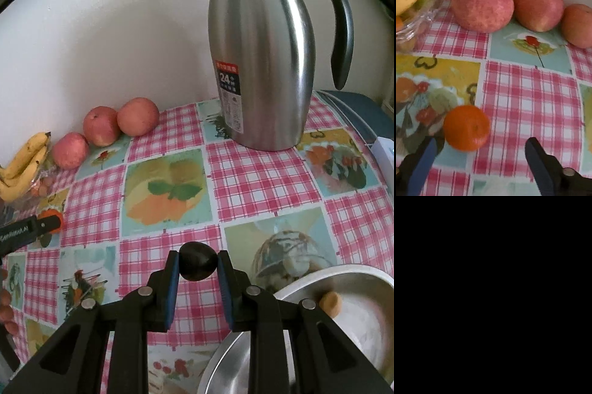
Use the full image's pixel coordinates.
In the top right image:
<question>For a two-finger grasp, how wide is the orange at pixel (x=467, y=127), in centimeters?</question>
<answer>4.0</answer>
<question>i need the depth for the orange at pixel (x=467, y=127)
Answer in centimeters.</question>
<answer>12.4</answer>
